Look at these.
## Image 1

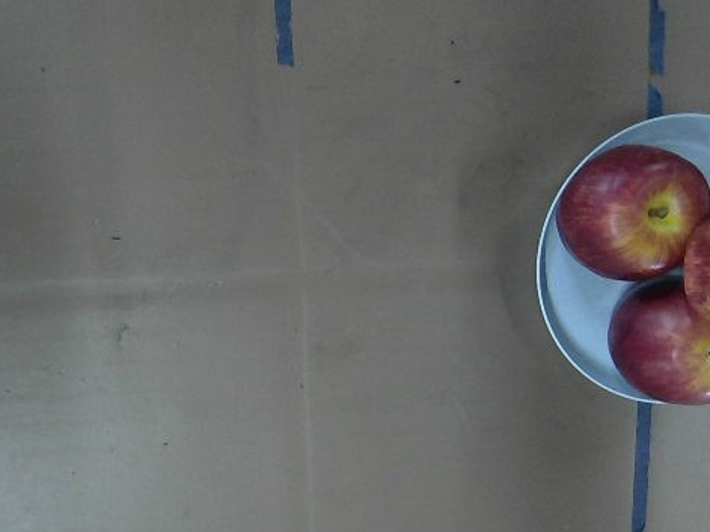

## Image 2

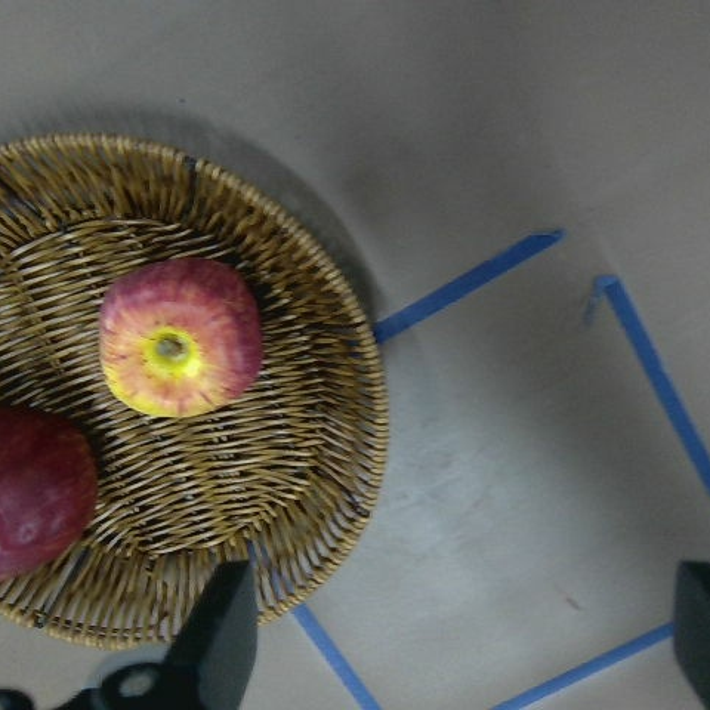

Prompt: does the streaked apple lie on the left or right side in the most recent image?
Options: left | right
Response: left

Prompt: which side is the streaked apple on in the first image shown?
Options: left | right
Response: right

